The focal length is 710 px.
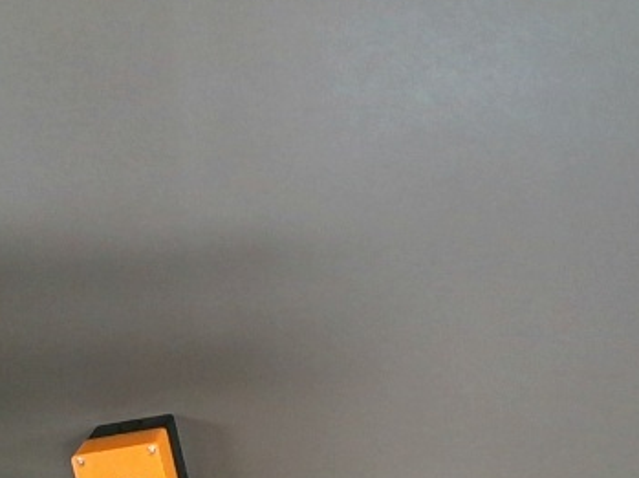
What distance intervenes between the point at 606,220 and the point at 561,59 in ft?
0.446

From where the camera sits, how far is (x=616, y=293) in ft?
1.946

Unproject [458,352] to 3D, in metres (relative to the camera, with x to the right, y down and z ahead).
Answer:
(0.118, 0.097, 0.602)

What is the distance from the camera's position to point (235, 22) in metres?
0.568

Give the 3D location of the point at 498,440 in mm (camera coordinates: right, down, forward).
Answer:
(156, 176, 612)

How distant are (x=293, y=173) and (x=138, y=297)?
169 millimetres

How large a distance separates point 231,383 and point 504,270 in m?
0.251

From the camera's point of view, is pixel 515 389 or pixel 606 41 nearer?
pixel 606 41

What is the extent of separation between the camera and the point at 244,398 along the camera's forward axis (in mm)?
609

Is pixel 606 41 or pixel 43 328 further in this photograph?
pixel 43 328

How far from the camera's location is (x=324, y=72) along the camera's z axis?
0.573m

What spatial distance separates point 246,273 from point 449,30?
0.838 ft

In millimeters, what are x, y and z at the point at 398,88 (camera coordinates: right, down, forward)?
(63, -120, 574)

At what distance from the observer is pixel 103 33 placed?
571 millimetres

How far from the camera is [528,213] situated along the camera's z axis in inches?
23.05

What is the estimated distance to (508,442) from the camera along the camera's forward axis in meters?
0.611

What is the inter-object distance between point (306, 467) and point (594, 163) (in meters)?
0.354

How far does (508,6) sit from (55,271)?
1.405 feet

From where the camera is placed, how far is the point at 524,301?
1.952 ft

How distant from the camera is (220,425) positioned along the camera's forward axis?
61.3 centimetres

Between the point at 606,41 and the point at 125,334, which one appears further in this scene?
the point at 125,334
